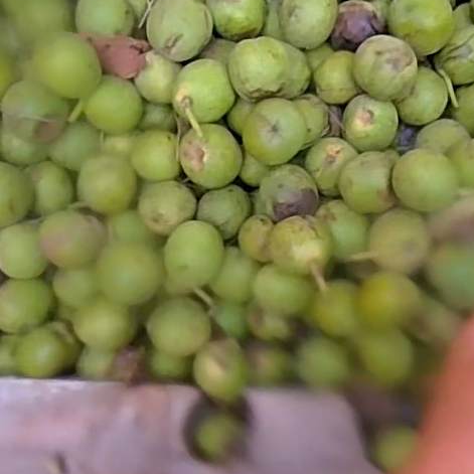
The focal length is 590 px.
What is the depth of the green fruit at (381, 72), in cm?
44.0
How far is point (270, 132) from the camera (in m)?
0.416
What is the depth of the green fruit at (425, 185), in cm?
40.5
